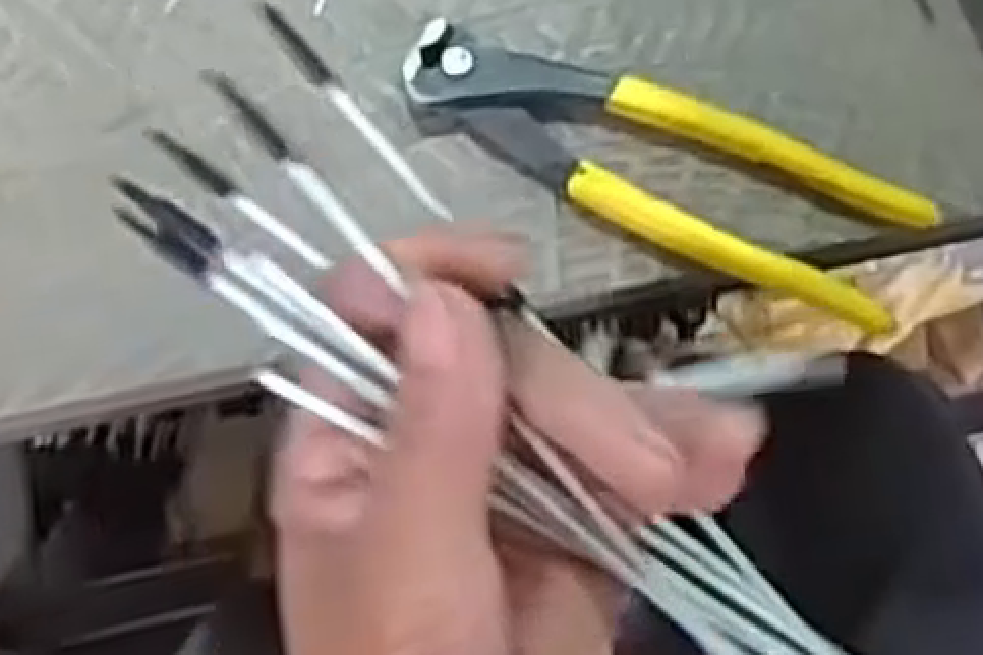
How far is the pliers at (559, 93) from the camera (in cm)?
42.5
